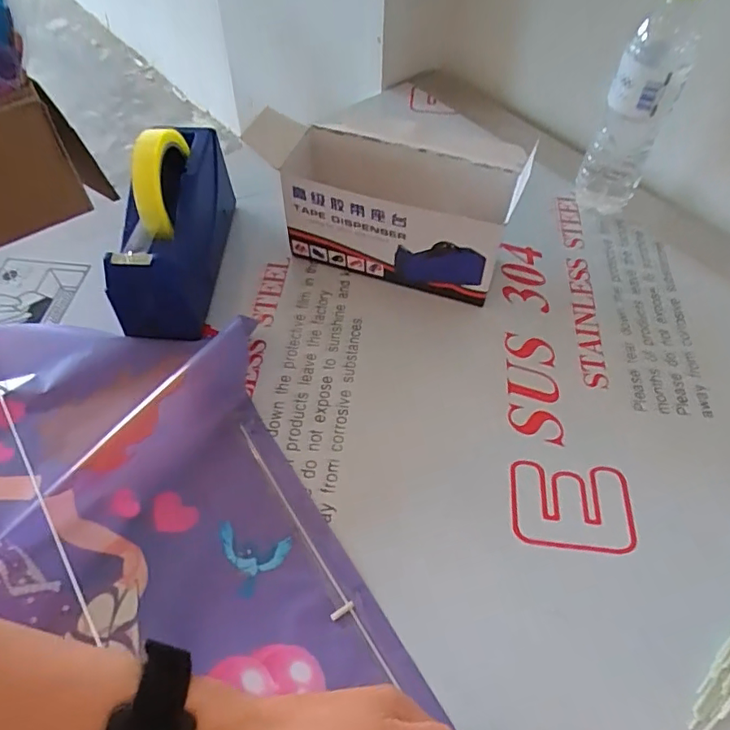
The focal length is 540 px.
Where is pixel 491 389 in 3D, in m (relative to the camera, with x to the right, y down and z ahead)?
(0.113, 0.022, 0.480)

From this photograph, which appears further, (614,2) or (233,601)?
(614,2)

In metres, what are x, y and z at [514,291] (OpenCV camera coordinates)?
(0.151, -0.074, 0.544)

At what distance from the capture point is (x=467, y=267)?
1.626 ft

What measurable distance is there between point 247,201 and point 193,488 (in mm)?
358

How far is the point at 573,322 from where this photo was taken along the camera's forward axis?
52.2cm

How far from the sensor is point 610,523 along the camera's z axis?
40.7 centimetres

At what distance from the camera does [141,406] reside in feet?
1.359

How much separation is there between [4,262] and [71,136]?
2.428ft

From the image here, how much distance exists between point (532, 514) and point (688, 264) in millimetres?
360

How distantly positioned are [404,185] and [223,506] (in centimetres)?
33.4

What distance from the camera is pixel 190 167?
1.697ft

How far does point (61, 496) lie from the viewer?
1.256 ft

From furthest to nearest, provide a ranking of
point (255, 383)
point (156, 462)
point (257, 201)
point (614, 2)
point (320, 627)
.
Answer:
point (614, 2) > point (257, 201) > point (255, 383) > point (156, 462) > point (320, 627)

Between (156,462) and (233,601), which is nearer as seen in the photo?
(233,601)

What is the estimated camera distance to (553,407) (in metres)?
0.471

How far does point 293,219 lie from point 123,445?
26.5 cm

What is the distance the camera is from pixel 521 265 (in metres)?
0.559

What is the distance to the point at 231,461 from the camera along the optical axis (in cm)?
44.1

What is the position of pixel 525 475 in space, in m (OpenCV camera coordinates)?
(0.130, 0.089, 0.434)

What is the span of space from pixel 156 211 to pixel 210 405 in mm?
180

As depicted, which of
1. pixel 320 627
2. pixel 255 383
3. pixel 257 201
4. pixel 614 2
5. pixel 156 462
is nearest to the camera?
pixel 320 627
